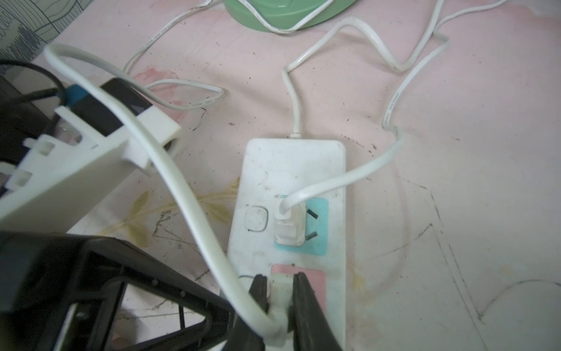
Which is closer to where the photo was taken from, the pink socket at pixel (316, 276) or the white plug at pixel (277, 306)? The white plug.
i need the depth for the spot at (279, 112) 0.202 m.
How far apart, point to point, are the pink socket at pixel (316, 276) and the spot at (279, 112)? 0.144 m.
